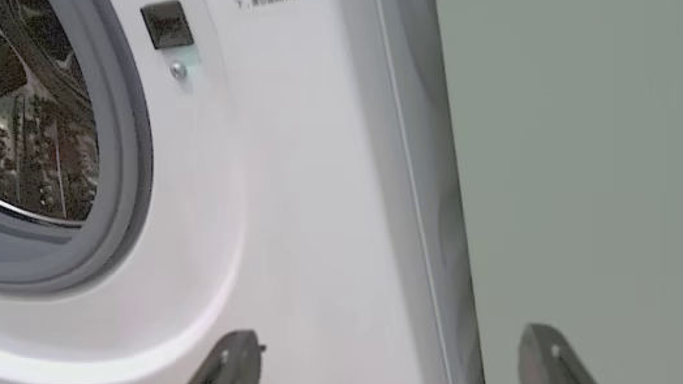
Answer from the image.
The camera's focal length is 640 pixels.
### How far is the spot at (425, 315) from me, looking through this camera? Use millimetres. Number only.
377

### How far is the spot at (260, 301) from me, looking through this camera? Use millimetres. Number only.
399

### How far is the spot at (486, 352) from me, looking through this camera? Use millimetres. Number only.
378

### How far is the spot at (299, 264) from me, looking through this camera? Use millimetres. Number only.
375

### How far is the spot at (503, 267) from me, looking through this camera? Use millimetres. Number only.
342

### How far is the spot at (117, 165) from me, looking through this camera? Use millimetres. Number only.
396

